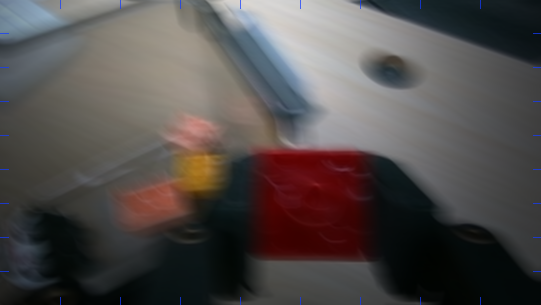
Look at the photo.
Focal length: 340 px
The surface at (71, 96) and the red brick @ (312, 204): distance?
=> 226 mm
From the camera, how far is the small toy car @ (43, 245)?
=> 231 mm
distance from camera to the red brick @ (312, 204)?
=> 95 mm
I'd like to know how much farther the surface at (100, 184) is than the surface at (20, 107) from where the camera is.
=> 63 mm
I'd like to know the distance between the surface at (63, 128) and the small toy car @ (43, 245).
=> 90 mm
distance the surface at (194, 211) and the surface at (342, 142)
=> 149 mm
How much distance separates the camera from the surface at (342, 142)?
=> 318 mm
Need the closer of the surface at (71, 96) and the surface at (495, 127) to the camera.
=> the surface at (71, 96)
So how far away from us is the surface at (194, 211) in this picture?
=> 281 mm
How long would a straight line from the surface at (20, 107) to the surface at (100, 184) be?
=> 89 mm
